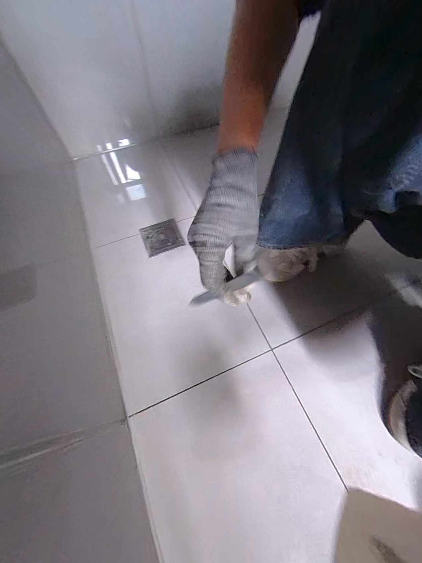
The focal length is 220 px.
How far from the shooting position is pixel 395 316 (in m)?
0.501

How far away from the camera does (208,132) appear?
2.660ft

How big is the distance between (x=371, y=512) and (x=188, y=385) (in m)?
0.290

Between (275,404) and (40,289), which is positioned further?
(40,289)

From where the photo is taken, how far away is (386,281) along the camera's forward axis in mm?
525

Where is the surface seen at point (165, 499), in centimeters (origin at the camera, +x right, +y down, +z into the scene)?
(-7.5, 35.7, 35.4)

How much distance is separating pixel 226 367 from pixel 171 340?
12.6cm

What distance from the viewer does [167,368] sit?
430 mm

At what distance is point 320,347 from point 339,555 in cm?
30.8

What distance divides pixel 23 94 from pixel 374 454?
1.153 m

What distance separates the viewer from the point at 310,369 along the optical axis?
428 millimetres

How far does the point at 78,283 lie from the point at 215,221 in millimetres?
524

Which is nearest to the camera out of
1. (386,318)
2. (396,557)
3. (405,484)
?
(396,557)

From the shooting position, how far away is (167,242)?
574 millimetres

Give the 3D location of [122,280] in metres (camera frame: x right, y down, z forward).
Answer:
(-0.205, -0.003, 0.499)

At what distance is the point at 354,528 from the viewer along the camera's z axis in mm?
189

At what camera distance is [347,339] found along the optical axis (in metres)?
0.448

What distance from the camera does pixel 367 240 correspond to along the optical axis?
0.535 m

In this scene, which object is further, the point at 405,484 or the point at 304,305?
the point at 304,305

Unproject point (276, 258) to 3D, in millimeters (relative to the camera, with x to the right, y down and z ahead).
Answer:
(145, -51, 481)

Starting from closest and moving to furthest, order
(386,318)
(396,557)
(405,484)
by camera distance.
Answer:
1. (396,557)
2. (405,484)
3. (386,318)

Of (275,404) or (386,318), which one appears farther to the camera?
(386,318)

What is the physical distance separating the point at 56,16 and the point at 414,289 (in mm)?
1285
